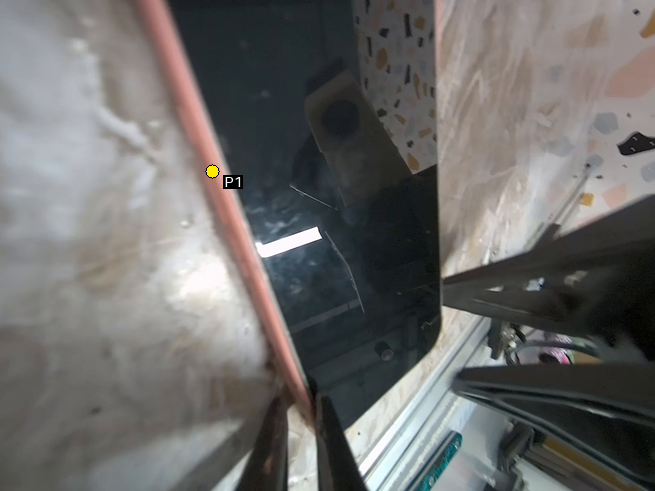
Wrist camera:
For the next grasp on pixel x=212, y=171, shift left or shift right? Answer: left
